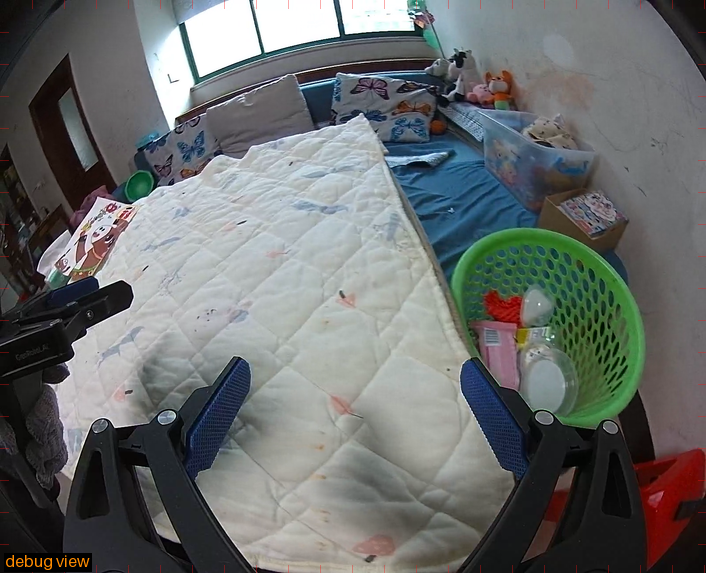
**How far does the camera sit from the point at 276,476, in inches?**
5.8

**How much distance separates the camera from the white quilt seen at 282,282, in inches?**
10.6

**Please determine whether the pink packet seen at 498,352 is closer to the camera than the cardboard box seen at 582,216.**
yes

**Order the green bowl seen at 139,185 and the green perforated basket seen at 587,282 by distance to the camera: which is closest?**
green perforated basket

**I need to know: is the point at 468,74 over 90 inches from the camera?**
no

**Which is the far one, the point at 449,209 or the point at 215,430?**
point at 449,209

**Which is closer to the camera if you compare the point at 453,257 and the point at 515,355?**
point at 515,355

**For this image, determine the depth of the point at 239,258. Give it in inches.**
12.0

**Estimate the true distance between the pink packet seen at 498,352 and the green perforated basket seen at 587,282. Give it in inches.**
7.0

